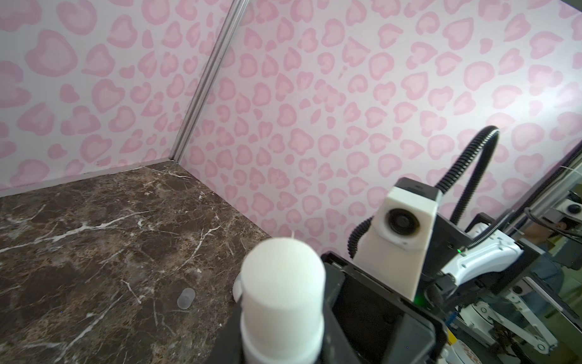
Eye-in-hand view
**Question:** Give me the depth of the spot at pixel 182,312. Report lengths in millimeters.
**Answer:** 386 mm.

**Question:** How far off is the spot at pixel 393,30 from the spot at pixel 209,66, in millimeters?
**Answer:** 572 mm.

**Question:** depth from camera for the spot at pixel 209,66
Report lengths in millimeters.
**Answer:** 691 mm.

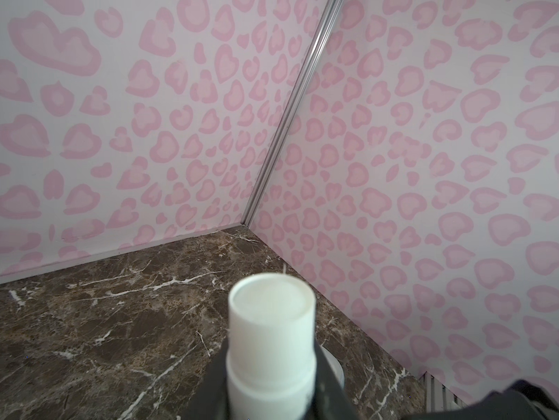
**Question:** Give me the depth of the spot at pixel 480,15. Report lengths in millimeters.
**Answer:** 566 mm.

**Question:** How far off is the spot at pixel 480,15 from the spot at pixel 409,370, in millimeters?
**Answer:** 876 mm.

**Question:** depth from camera for the spot at pixel 417,74
Report lengths in millimeters.
**Answer:** 637 mm.

